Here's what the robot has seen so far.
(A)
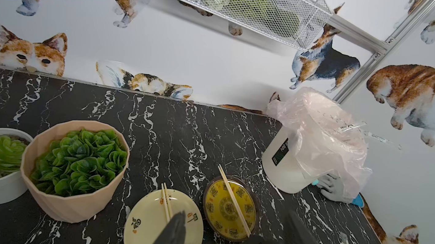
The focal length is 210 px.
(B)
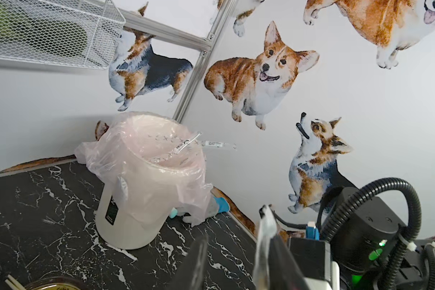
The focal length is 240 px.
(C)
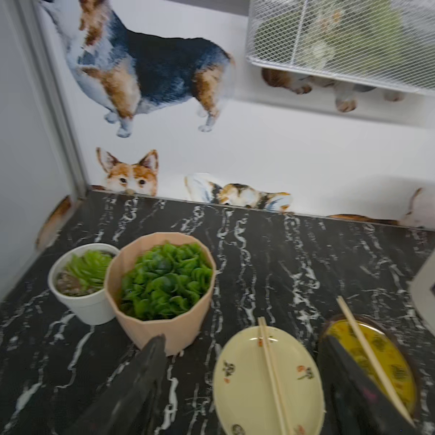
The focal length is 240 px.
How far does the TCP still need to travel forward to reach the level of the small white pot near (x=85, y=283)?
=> Around 16.6 cm to go.
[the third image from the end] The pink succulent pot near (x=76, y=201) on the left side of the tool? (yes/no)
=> Yes
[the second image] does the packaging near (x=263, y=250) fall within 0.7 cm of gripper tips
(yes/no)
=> No
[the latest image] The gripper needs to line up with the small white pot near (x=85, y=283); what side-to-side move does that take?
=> Looks like 19.4 cm left.
